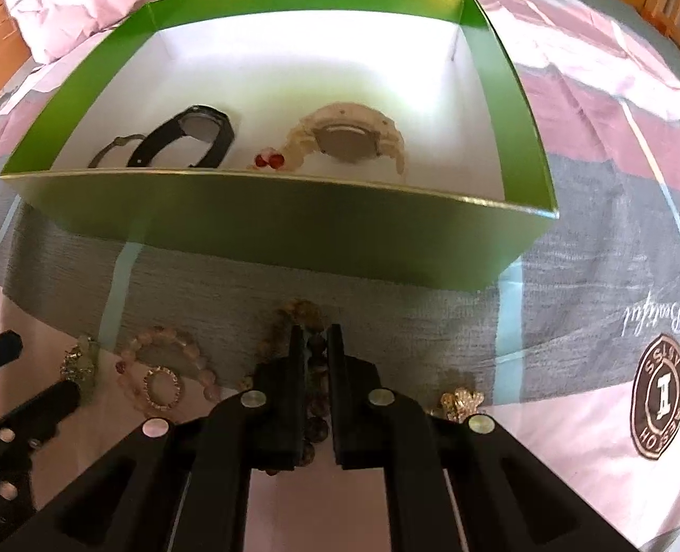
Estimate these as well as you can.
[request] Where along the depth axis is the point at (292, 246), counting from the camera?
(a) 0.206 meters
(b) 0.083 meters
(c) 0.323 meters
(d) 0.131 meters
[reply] (d)
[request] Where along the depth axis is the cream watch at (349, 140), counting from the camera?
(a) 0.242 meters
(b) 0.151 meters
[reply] (b)
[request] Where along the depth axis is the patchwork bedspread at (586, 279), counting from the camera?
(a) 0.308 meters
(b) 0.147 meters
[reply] (b)
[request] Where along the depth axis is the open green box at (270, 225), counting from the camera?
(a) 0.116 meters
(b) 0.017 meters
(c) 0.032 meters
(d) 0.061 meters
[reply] (a)
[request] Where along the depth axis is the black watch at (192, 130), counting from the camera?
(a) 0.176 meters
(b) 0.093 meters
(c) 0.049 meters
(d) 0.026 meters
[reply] (a)
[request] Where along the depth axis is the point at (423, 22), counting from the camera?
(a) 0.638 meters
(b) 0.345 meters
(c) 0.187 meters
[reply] (c)
